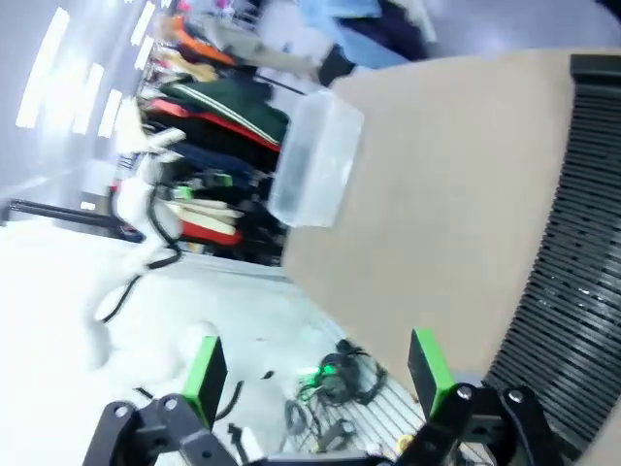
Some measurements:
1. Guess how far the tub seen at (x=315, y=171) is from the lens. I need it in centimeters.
Looks like 75.3 cm.
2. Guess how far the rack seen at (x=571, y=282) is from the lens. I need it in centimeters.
Looks like 32.2 cm.
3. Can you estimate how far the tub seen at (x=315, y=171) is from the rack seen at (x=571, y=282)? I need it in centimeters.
That's roughly 55.7 cm.
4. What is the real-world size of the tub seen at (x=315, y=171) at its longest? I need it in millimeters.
Around 307 mm, longest side.
